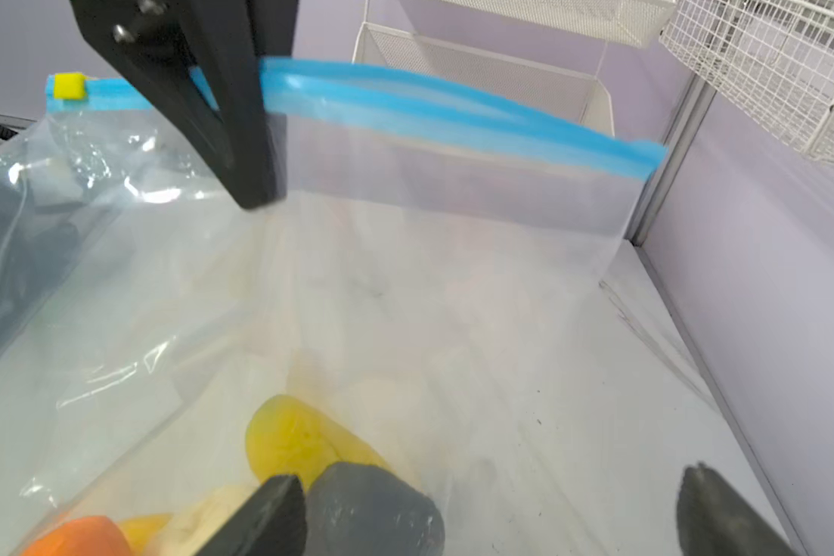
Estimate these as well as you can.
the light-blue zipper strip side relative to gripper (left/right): Left
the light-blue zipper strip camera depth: 6.0 in
